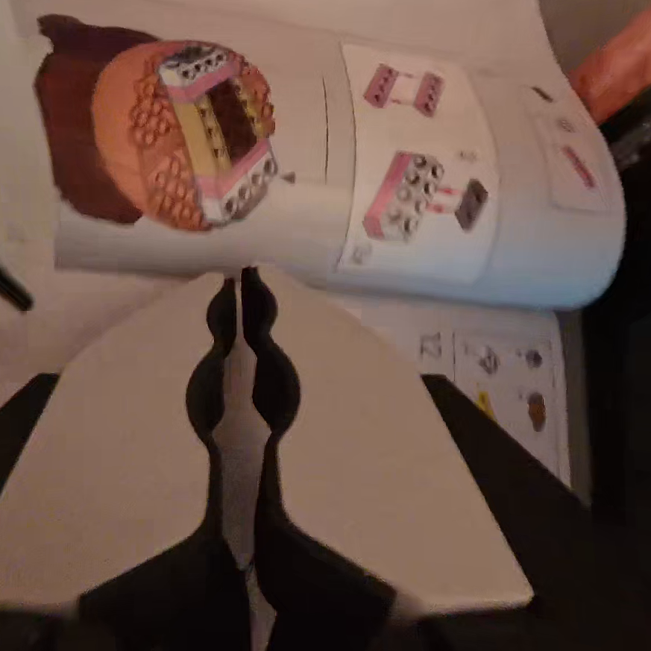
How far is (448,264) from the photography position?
17.1 cm

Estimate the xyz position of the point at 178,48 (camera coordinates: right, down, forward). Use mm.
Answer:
(-40, -74, 157)

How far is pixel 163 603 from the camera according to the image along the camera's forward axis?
0.067m

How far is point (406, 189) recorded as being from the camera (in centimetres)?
16.5

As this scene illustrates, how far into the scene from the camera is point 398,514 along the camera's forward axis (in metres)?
0.074

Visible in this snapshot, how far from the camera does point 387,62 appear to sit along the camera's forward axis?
18.0 centimetres

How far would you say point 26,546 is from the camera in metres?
0.065

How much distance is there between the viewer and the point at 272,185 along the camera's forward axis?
15.5 cm

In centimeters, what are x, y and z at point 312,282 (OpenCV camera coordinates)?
(-0.5, -1.2, 17.1)

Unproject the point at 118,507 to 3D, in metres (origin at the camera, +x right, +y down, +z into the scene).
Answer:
(-0.026, 0.022, 0.071)

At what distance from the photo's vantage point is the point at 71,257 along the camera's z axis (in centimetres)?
14.9

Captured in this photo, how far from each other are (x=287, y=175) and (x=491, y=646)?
0.395ft

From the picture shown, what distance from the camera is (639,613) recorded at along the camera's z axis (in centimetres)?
6.7
